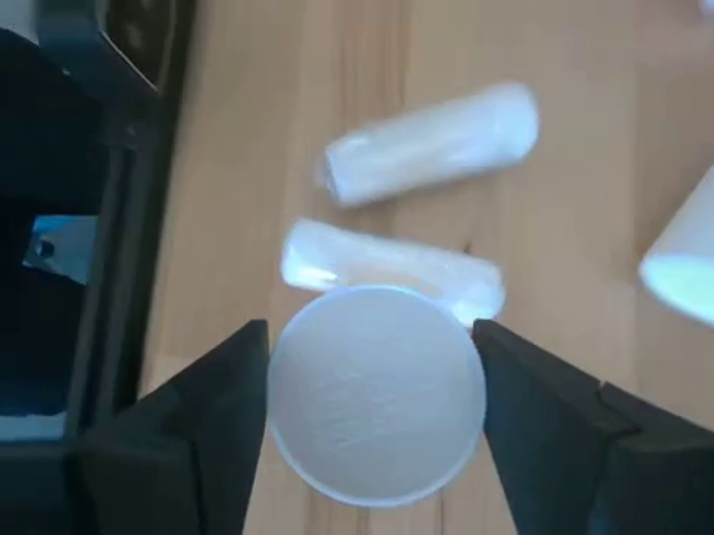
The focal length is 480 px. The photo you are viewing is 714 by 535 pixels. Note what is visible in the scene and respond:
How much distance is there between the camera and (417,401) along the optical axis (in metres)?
0.088

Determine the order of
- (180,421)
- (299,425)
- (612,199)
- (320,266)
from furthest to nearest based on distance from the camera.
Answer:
1. (612,199)
2. (320,266)
3. (299,425)
4. (180,421)

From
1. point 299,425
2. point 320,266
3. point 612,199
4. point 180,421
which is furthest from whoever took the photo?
point 612,199

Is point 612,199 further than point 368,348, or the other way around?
point 612,199

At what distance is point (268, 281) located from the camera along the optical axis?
0.190m

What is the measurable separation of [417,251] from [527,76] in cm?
9.5

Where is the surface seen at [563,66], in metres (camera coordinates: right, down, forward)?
(0.084, -0.083, 0.204)

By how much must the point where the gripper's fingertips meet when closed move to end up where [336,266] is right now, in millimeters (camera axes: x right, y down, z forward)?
(-10, -19, 54)

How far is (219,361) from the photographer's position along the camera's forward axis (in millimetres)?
78

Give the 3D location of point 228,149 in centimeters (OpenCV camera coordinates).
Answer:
(-5.5, -5.0, 20.0)

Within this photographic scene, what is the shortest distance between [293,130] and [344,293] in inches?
5.02

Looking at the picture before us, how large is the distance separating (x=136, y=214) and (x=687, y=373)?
220 mm

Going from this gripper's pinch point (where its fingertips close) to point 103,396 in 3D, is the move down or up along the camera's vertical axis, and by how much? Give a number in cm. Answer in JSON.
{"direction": "down", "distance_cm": 3.1}

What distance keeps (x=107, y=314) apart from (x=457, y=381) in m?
0.150

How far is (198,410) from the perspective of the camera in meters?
0.062

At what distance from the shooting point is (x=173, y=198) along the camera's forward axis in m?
0.197

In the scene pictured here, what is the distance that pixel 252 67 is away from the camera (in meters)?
0.206

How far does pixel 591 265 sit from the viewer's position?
19.0cm

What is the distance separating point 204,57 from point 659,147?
0.631 feet

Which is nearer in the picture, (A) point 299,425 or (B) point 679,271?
(A) point 299,425

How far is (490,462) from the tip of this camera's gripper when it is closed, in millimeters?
97

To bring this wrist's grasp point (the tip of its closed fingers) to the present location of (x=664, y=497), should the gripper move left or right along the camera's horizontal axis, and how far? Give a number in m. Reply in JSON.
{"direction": "right", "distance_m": 0.031}

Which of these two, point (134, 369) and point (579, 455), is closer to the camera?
point (579, 455)

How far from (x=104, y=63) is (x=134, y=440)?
0.493 feet

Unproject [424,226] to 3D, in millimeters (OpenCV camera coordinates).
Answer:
(26, -16, 192)

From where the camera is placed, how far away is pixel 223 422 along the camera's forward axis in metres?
0.065

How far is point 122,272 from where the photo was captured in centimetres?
18.7
